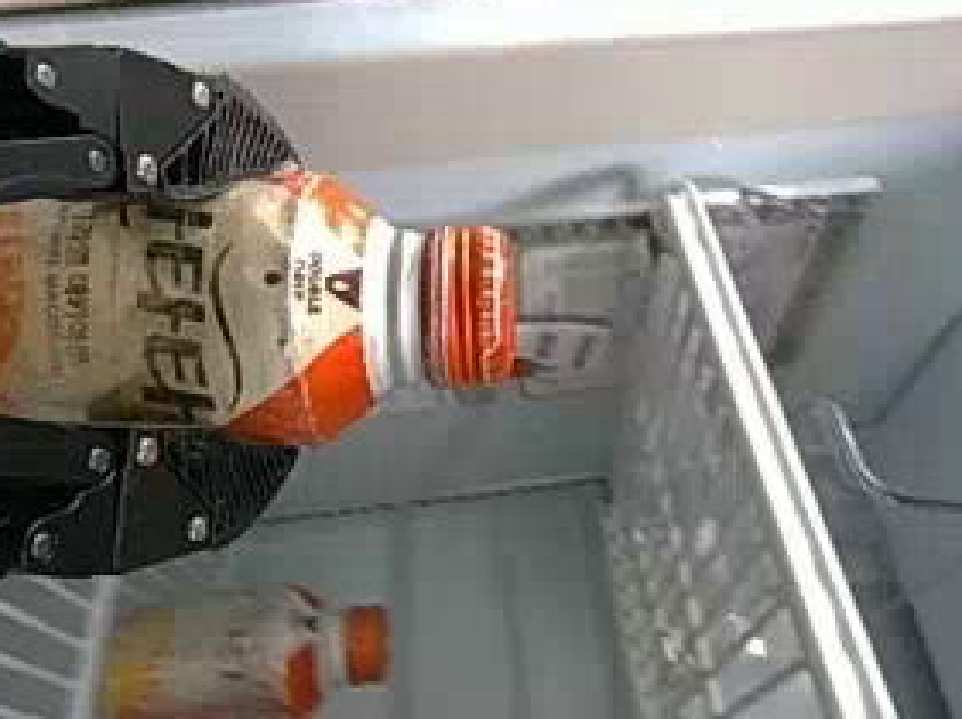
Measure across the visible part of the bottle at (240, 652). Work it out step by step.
Physical size ~ 13.1 cm
Edge pixels: (107, 652), (388, 652)
Size in the image = 388 - 107 = 281 px
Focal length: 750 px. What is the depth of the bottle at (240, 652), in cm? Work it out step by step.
Depth = focal length * physical size / size in the image = 750 * 13.1 / 281 = 35.0 cm
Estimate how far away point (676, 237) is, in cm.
27.1
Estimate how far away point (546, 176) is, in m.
0.300
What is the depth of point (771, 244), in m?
0.349
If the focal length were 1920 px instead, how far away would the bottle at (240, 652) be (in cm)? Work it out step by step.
Depth = focal length * physical size / size in the image = 1920 * 13.1 / 281 = 89.5 cm
